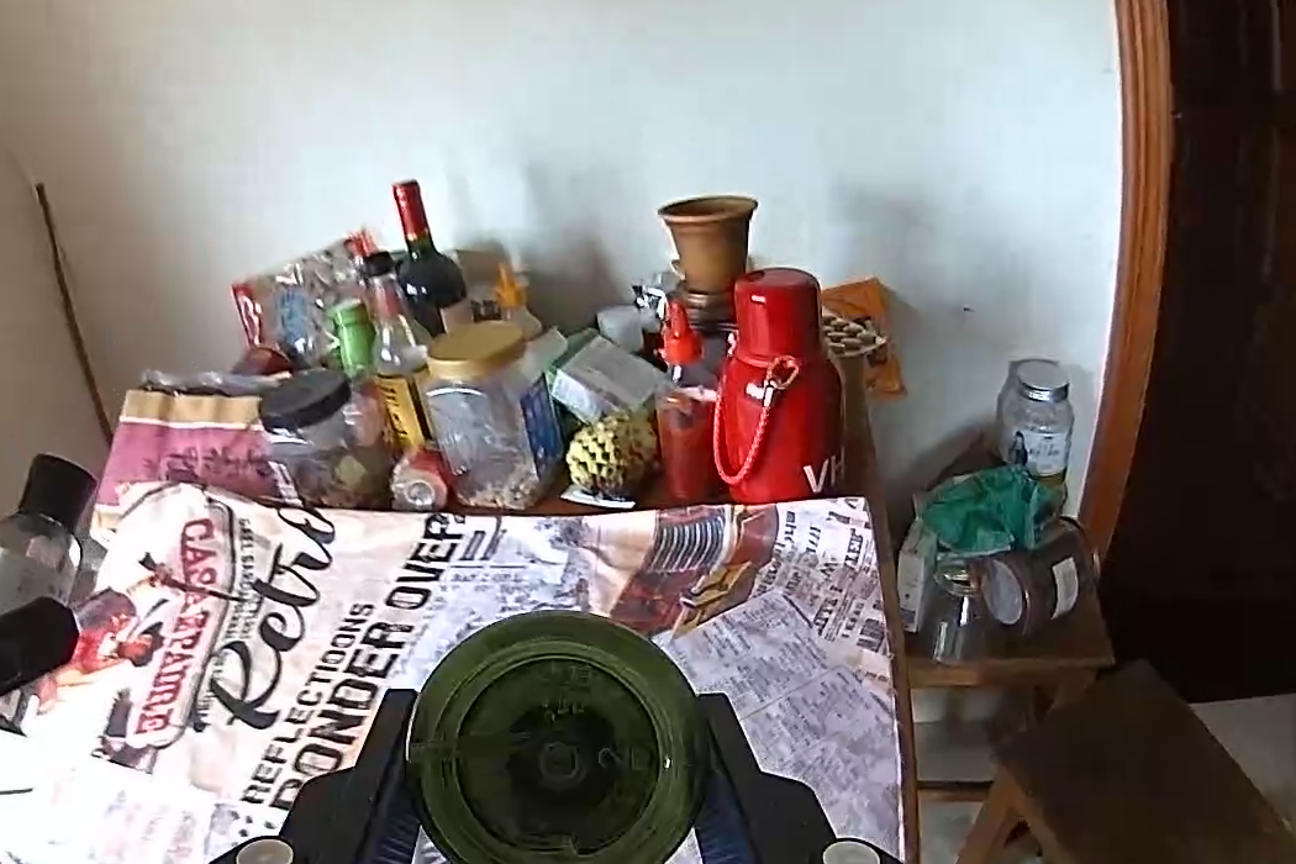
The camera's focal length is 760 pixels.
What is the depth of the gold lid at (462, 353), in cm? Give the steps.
Physical size ≈ 8.6 cm
Edges: (427, 363), (525, 338)
Size in the image = √((525 − 427)² + (363 − 338)²) = 101 px
Distance from the camera = focal length × physical size / size in the image = 760 × 8.6 / 101 = 64.7 cm
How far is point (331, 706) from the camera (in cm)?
53.2
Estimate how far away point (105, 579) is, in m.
0.692
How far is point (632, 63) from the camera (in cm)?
69.3
